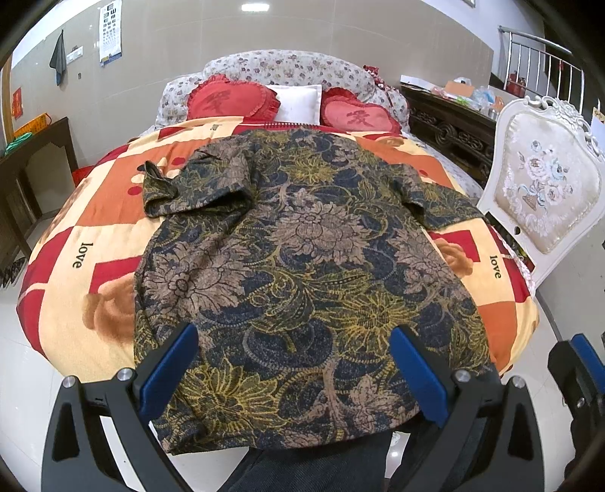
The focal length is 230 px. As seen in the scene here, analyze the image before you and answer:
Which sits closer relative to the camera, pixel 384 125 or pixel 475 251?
pixel 475 251

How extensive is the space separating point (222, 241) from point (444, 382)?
28.4 centimetres

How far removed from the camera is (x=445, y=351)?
18.5cm

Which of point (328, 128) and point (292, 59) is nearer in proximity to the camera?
point (328, 128)

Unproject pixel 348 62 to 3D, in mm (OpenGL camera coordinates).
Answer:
(296, 1036, -871)

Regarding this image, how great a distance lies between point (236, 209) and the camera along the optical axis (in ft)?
1.099

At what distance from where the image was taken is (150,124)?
43.35 inches

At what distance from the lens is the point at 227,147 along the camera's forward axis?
43.0 centimetres

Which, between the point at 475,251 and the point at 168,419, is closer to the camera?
the point at 168,419

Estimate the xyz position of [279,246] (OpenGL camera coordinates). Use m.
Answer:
(-0.016, 0.015, -0.292)

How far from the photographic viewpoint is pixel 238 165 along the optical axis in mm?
350

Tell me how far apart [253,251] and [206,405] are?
186 mm

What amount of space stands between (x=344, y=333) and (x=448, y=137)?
1323 millimetres

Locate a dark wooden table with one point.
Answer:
(22, 156)

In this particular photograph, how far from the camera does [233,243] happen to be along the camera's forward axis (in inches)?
11.27

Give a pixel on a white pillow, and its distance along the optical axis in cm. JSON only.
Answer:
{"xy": [299, 102], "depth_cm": 84.2}

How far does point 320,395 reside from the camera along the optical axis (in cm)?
15.6

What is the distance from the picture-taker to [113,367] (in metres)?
0.161

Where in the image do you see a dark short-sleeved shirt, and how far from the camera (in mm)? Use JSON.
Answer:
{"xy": [299, 257], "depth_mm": 277}

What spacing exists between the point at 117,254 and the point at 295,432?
311mm
